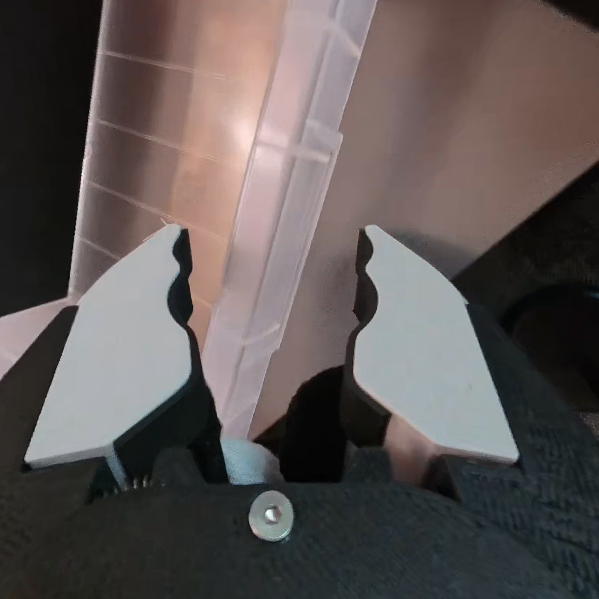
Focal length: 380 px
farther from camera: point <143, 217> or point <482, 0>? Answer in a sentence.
Given point <143, 217> and point <482, 0>, the farther one from the lens is point <143, 217>.
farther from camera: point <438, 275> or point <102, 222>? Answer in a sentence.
Given point <438, 275> and point <102, 222>, the farther one from the lens is point <102, 222>.
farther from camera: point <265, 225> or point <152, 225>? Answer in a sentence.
Given point <265, 225> and point <152, 225>, the farther one from the lens is point <152, 225>.
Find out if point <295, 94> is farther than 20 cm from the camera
nope
